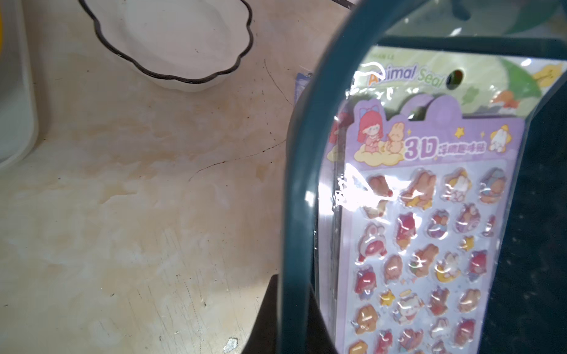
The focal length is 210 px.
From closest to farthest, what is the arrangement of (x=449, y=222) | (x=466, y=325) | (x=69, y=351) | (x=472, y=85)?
1. (x=472, y=85)
2. (x=449, y=222)
3. (x=466, y=325)
4. (x=69, y=351)

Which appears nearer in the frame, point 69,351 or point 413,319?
point 413,319

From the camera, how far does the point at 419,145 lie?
101mm

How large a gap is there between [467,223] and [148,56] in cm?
28.6

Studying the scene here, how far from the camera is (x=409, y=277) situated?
122 mm

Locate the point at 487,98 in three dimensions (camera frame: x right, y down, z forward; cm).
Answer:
(10.1, -3.6, 10.0)

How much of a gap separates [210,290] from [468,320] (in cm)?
20.6

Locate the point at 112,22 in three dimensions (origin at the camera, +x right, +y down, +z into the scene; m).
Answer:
(-0.154, -0.130, 0.183)

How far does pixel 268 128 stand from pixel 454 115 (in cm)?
18.4

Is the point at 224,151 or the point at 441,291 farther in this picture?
the point at 224,151

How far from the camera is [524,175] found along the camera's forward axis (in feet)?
0.39

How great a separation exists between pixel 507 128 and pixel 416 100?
0.183 ft

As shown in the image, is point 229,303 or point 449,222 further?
point 229,303

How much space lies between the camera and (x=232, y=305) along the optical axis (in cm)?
21.1

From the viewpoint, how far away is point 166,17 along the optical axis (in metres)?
0.21

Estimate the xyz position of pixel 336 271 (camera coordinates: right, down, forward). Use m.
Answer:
(0.028, 0.047, 0.111)

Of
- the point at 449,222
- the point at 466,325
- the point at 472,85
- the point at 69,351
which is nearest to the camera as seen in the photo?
the point at 472,85

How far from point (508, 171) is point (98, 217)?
0.962 feet

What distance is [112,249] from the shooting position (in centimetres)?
17.8

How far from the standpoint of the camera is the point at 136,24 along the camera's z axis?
197 millimetres

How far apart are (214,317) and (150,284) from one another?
6.6cm

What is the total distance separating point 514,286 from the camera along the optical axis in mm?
134

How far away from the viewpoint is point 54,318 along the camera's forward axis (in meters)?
0.16
